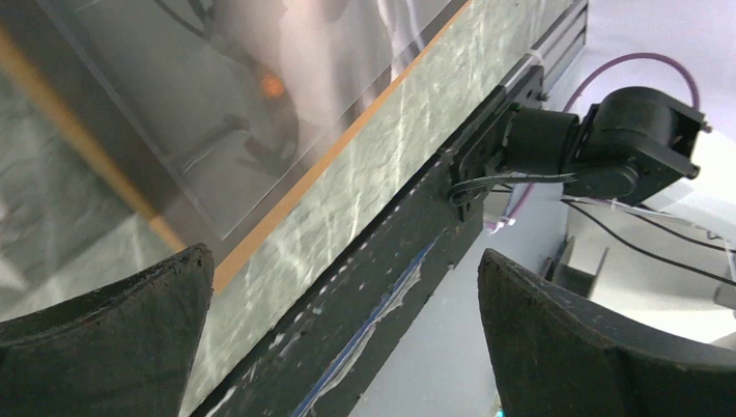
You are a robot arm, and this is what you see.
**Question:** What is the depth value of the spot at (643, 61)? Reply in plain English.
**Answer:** The camera sees the spot at (643, 61) at a depth of 0.589 m.

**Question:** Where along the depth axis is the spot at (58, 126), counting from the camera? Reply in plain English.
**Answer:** The spot at (58, 126) is at a depth of 0.137 m.

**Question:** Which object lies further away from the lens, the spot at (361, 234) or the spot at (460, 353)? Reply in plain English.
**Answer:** Out of the spot at (361, 234) and the spot at (460, 353), the one further from the camera is the spot at (460, 353).

